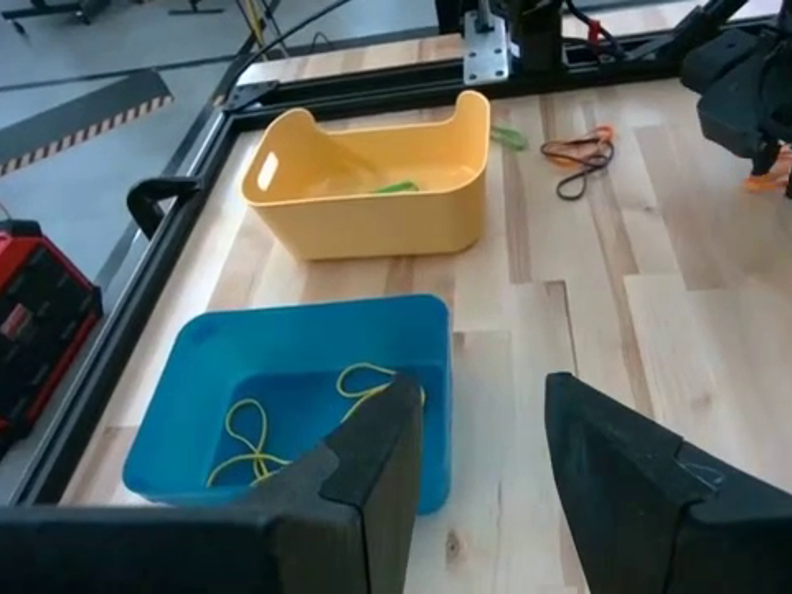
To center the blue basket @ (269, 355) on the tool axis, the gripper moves 5in to the left and 4in down.
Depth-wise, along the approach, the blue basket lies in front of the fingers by 10in.
